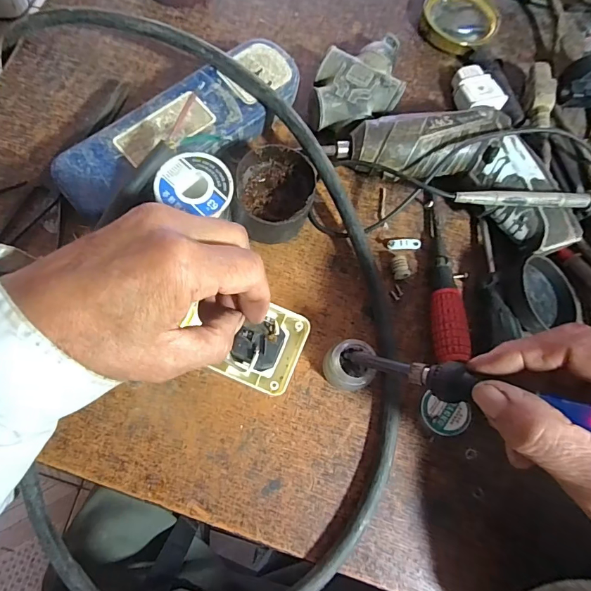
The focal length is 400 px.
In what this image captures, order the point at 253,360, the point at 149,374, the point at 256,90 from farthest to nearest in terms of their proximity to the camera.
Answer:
1. the point at 256,90
2. the point at 253,360
3. the point at 149,374

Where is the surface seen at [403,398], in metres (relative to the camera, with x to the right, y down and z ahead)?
(0.074, 0.075, 0.293)

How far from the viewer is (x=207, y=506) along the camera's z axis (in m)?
0.246

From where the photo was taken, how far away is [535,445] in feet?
0.610

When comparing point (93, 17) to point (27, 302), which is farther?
point (93, 17)

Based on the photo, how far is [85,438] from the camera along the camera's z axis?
0.247 m

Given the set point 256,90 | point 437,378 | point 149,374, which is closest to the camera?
point 149,374

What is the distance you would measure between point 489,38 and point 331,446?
0.382 m

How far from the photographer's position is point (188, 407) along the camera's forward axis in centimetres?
26.6

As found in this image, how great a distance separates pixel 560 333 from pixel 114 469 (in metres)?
0.264

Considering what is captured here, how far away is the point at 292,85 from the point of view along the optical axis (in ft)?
1.095

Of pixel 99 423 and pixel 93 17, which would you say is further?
pixel 93 17

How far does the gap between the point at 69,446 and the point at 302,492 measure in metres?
0.161

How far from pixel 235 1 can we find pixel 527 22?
27.2cm

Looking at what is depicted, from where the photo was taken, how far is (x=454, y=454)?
286 mm

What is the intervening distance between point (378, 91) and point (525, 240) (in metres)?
0.158

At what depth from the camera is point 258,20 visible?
1.287 feet

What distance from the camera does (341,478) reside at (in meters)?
0.267

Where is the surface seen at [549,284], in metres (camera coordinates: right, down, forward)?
(0.185, -0.005, 0.332)

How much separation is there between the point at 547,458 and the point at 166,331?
0.588ft

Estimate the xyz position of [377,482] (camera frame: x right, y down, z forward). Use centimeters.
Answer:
(5.2, 12.3, 26.0)

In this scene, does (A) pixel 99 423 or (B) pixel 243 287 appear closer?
(B) pixel 243 287

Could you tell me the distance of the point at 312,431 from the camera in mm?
274
